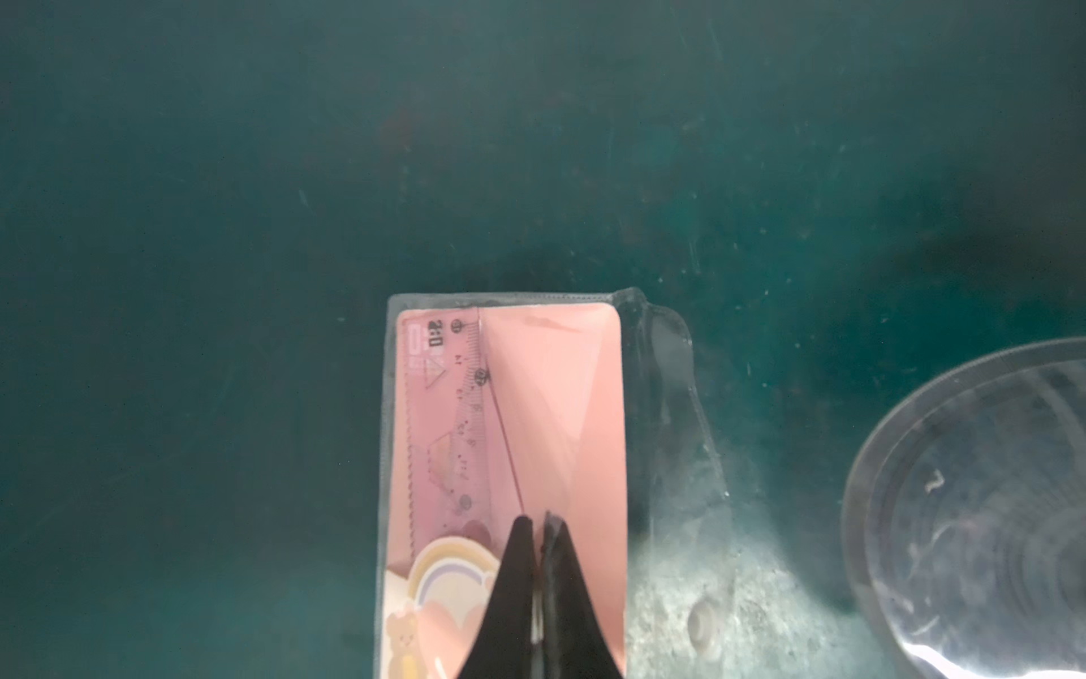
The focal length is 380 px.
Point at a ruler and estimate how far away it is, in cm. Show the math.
Pixel: (443, 352)
Opposite edges: (407, 435), (486, 430)
Span in the image = √((486 - 407)² + (435 - 430)²) = 79 px
Real span ≈ 2.3 cm
Distance from the camera = focal length · real span / span in the image = 380 · 2.3 / 79 = 11.1 cm
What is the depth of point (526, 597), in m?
0.07
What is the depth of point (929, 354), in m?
0.12
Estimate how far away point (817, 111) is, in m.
0.13
